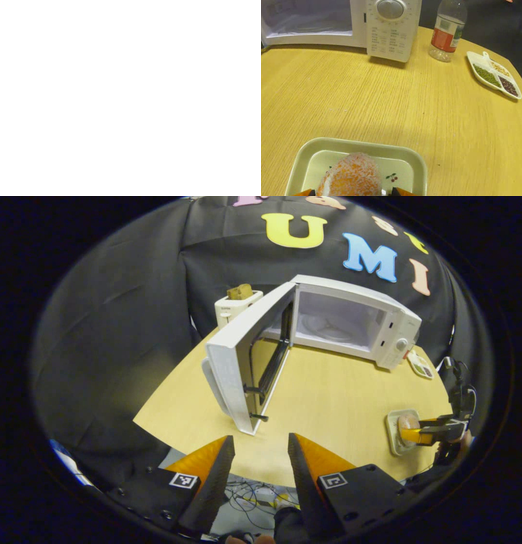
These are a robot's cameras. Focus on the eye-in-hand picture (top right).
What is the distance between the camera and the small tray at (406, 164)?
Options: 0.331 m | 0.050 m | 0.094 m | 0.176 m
0.176 m
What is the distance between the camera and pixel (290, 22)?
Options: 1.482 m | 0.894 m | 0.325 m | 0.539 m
0.325 m
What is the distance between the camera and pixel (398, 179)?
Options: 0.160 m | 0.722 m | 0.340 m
0.160 m
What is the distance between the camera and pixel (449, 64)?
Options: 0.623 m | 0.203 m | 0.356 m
0.356 m
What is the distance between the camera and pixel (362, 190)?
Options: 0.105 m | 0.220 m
0.105 m
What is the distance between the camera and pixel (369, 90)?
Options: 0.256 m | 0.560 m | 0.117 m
0.256 m
